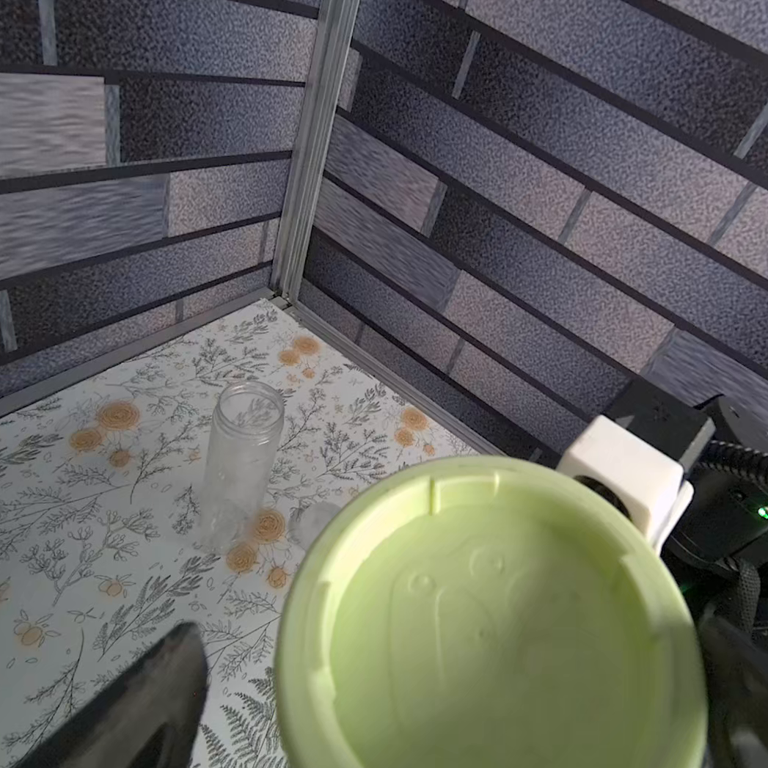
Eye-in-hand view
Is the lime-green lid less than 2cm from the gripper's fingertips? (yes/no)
yes
